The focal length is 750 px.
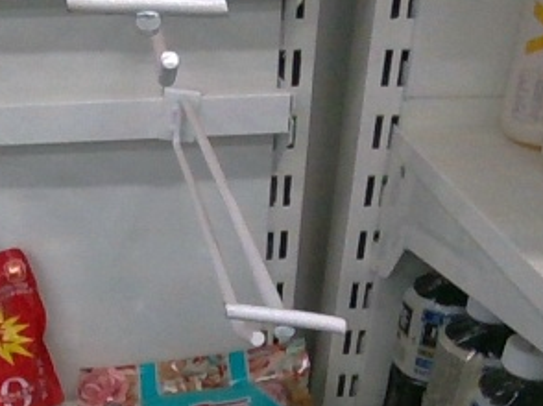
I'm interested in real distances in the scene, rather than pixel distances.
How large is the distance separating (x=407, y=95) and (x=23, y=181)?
295 mm

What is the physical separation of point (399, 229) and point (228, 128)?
6.10 inches

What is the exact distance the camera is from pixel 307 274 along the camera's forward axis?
0.67m

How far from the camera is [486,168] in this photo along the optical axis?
1.704ft

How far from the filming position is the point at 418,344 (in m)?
0.61

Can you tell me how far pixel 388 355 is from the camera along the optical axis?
0.68 meters

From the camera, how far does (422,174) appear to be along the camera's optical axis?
1.761 feet

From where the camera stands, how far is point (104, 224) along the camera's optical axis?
575 millimetres

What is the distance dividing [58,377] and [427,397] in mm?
302

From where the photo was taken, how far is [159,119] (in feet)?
1.71

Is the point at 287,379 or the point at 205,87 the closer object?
the point at 205,87

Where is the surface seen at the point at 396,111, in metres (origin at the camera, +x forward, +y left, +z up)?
(0.594, -0.093, 0.068)

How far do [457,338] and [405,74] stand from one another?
7.83 inches

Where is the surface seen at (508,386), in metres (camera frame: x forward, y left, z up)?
(0.481, -0.148, -0.117)

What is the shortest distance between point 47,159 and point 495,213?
0.31 m

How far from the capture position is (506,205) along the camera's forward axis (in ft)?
1.52

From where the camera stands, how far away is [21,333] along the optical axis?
22.71 inches

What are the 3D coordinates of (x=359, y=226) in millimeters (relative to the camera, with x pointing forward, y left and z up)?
(629, -71, -21)

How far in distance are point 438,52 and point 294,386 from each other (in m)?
0.28

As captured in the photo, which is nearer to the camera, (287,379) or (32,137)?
(32,137)
